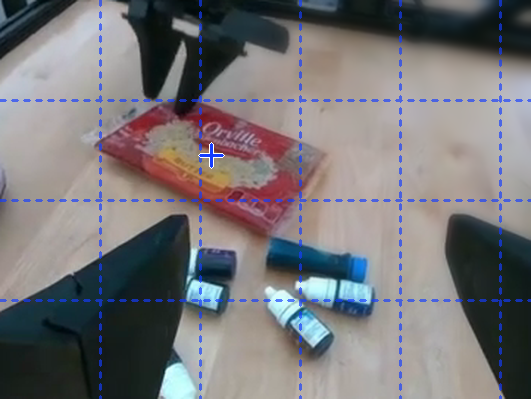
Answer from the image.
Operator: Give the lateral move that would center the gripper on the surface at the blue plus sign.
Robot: left 6.0 centimetres
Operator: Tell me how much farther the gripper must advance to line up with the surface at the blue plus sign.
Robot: around 25.5 centimetres
